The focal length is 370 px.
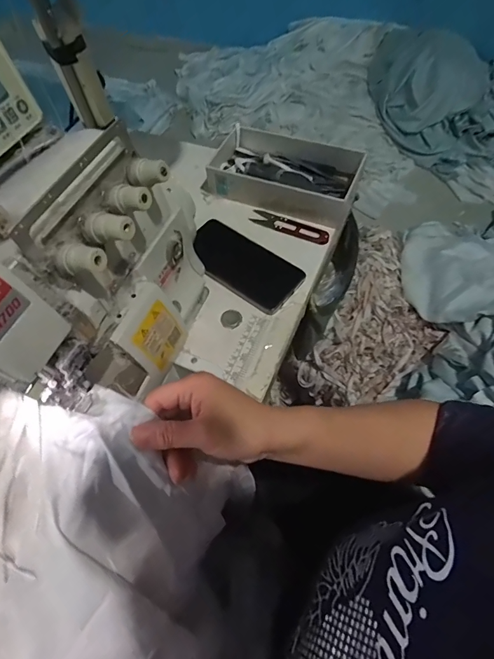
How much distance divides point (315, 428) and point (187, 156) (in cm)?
49.4

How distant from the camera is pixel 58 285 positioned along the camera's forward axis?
269 millimetres

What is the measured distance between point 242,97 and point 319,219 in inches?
63.06

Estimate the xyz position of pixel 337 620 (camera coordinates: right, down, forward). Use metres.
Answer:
(0.069, 0.221, 0.292)

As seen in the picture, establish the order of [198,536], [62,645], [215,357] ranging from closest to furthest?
[62,645], [198,536], [215,357]

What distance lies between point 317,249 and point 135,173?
0.280 metres

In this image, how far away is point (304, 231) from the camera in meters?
0.518

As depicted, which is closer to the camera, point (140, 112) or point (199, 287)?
point (199, 287)

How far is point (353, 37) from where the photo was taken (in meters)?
1.702

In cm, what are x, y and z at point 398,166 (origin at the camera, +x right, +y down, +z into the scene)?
(68.5, -74.4, 168.8)

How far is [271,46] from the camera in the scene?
6.627ft

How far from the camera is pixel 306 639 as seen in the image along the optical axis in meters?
0.304

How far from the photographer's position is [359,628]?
0.276 meters

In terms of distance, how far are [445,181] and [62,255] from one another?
173.0 centimetres

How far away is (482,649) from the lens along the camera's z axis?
0.221 m

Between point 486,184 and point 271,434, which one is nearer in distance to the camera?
point 271,434

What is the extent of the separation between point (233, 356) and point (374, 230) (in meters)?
0.663

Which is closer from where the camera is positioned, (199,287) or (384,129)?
(199,287)

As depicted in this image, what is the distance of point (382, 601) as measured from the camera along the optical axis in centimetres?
27.4

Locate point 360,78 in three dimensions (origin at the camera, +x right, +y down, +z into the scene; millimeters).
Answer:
(524, -1164, 1700)

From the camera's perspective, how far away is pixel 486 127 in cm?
146.2

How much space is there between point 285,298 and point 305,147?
9.95 inches

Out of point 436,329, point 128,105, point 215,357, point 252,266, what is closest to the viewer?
point 215,357
